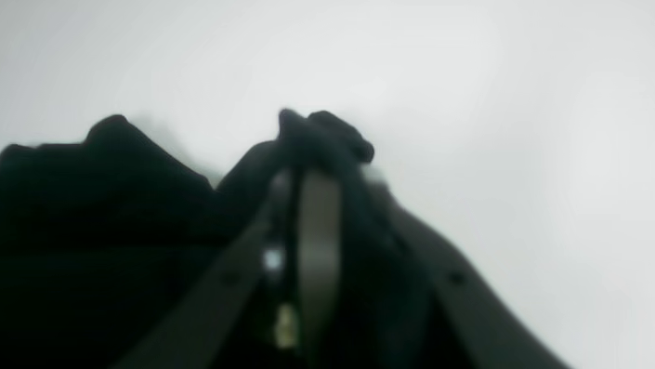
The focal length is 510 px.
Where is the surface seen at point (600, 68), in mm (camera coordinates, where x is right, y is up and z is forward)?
(194, 82, 363)

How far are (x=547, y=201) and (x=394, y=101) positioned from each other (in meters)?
0.13

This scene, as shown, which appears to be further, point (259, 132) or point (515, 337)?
point (259, 132)

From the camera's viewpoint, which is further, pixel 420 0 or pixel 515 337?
pixel 420 0

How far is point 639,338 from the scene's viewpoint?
0.873ft

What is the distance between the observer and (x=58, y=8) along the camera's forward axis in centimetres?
50.8

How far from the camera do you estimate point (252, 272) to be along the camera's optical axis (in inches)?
3.43

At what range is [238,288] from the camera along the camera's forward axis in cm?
8.3

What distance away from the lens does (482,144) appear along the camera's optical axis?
1.143ft

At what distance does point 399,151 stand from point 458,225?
2.74 inches

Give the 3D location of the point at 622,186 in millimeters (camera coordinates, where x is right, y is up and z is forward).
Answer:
(185, -1, 314)

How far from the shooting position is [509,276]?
298 mm

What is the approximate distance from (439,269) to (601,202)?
271 millimetres

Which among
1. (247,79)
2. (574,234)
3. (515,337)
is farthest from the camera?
(247,79)

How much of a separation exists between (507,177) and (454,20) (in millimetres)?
147

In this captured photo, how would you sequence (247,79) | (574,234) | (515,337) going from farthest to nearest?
1. (247,79)
2. (574,234)
3. (515,337)

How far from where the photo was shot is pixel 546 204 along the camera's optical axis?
317mm

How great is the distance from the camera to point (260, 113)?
39.7cm

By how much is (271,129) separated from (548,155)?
0.644 ft

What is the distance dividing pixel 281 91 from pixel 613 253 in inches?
10.22

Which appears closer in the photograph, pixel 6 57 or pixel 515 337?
pixel 515 337

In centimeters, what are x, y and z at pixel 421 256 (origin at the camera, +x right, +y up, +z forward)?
(1.7, -1.3, 9.0)

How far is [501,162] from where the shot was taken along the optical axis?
13.34 inches
